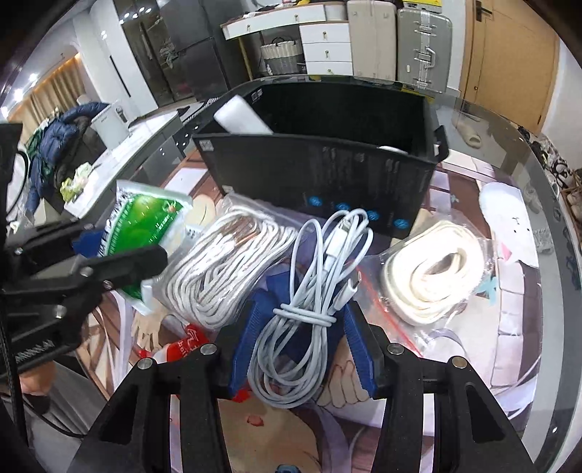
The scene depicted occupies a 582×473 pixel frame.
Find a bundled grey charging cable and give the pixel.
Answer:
[309, 291]

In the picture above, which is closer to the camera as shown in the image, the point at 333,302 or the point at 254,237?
the point at 333,302

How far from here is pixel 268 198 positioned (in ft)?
0.581

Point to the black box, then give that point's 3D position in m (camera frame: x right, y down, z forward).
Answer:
(327,175), at (0.016, -0.048, 0.133)

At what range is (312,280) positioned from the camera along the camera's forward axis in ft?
0.381

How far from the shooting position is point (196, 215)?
0.200 m

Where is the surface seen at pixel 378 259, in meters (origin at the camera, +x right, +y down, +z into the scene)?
(0.054, 0.006, 0.150)

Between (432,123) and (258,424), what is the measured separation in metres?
0.230

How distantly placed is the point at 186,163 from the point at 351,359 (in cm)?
29.8

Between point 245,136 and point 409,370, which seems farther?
point 245,136

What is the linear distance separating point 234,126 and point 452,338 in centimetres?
20.4

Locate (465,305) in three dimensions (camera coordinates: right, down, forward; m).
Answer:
(0.115, 0.037, 0.122)

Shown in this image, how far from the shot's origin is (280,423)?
104 millimetres

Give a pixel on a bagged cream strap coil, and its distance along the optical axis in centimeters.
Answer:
(433,277), 11.9 centimeters

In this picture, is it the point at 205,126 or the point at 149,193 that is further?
the point at 205,126

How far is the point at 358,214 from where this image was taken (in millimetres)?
124

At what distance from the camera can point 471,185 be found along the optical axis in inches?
6.86

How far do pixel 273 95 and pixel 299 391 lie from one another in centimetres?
26.9

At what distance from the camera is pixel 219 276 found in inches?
4.97

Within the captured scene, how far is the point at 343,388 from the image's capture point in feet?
0.366
